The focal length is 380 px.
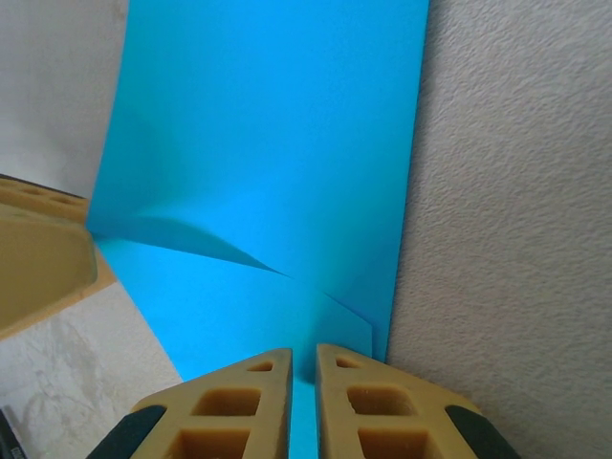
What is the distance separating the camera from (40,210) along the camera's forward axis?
11.6 centimetres

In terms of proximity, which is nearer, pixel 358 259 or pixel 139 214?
pixel 358 259

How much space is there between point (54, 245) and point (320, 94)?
0.073 meters

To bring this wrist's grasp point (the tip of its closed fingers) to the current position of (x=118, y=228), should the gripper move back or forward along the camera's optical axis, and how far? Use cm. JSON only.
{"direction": "forward", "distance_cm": 2.6}

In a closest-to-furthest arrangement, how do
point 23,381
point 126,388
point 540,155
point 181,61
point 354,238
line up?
point 540,155, point 354,238, point 181,61, point 126,388, point 23,381

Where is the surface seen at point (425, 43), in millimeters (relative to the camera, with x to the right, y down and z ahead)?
(22, -33, 66)

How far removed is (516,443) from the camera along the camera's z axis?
0.068m

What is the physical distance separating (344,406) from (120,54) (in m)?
0.136

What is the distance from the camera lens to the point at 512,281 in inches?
2.51

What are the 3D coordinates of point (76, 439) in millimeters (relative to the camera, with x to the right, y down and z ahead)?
(-151, 142, 249)

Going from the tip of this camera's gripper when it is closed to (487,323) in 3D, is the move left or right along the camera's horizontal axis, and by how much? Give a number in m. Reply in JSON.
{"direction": "right", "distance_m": 0.032}

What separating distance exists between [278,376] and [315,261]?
26 millimetres

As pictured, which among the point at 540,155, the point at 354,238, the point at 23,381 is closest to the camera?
the point at 540,155

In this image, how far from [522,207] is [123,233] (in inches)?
4.33

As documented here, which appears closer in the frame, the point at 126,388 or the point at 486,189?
the point at 486,189

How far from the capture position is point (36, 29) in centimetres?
17.9

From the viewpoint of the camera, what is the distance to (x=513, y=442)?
0.223 feet

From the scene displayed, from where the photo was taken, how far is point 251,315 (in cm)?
10.4

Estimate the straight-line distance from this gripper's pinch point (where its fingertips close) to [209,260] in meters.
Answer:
0.041

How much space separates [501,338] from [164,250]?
0.095 metres

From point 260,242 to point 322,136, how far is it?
0.033 m

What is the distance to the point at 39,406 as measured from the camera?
30.5 cm

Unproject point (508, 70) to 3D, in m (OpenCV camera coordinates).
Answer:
(0.032, -0.025, 0.059)

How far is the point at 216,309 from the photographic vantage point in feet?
0.366

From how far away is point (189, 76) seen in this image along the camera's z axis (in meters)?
0.106

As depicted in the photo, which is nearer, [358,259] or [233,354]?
[358,259]

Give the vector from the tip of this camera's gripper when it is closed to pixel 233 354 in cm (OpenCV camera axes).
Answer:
(-2.1, 0.4, 1.7)
